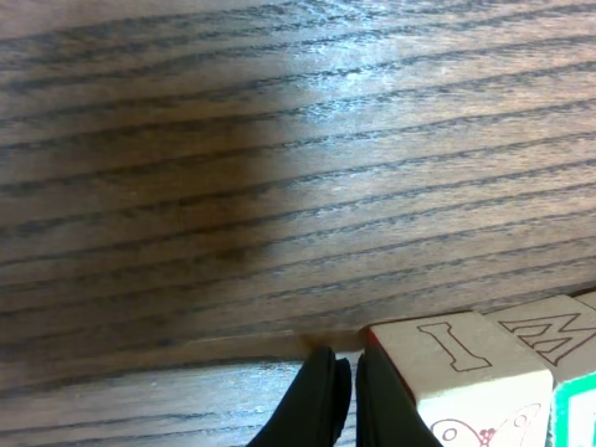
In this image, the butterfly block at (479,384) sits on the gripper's right.
